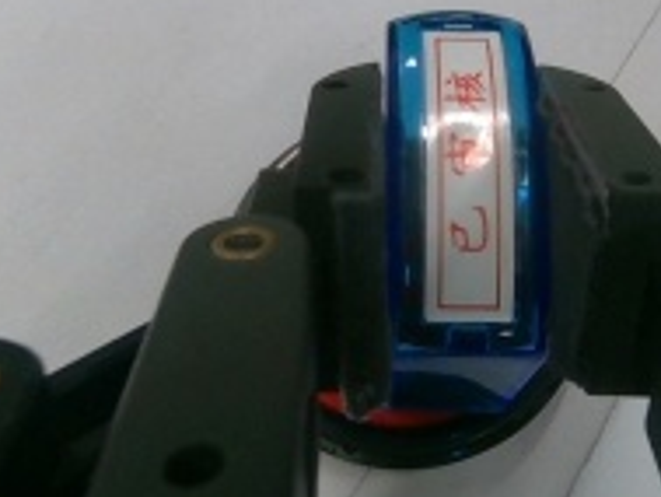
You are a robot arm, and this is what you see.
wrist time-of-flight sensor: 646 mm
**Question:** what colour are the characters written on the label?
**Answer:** the characters are red.

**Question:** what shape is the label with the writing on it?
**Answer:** a long rectangle

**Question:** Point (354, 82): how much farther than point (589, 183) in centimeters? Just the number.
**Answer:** 2.5

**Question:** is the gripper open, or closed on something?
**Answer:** closed on an object

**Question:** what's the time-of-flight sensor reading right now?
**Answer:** 646 mm

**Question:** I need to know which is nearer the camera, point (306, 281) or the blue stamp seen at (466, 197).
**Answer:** point (306, 281)

